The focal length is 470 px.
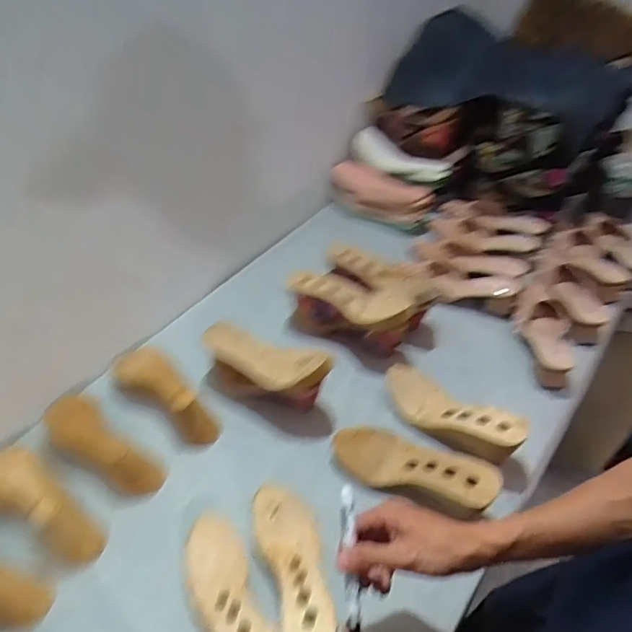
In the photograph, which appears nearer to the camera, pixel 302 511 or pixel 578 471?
pixel 302 511

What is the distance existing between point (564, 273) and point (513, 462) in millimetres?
451

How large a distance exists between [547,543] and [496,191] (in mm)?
905

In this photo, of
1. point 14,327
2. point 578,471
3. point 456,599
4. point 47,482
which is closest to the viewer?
point 456,599

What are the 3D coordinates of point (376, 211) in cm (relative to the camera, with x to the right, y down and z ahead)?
(15.1, -26.0, 116.2)

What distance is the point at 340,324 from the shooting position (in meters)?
0.881

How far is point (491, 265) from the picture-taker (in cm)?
100.6

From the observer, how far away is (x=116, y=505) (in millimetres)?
703

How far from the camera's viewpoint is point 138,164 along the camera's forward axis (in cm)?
95.9

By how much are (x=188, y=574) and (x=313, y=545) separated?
0.548ft

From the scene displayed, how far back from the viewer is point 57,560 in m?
0.643

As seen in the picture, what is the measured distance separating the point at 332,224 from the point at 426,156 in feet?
1.017

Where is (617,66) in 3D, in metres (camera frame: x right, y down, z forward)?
(0.719, -0.597, 1.121)

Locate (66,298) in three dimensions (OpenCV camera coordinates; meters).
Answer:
(-0.543, -0.039, 1.025)

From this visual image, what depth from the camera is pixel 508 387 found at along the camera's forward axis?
0.832 m

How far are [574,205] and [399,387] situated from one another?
658 millimetres

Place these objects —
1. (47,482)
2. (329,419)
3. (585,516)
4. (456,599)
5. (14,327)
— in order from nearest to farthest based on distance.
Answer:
1. (585,516)
2. (456,599)
3. (47,482)
4. (329,419)
5. (14,327)

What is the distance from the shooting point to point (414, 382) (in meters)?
0.807

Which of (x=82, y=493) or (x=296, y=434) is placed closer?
(x=82, y=493)

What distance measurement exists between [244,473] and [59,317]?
56.1cm

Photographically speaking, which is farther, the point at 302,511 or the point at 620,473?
the point at 302,511

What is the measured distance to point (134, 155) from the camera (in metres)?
0.947

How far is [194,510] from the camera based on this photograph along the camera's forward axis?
0.734 m
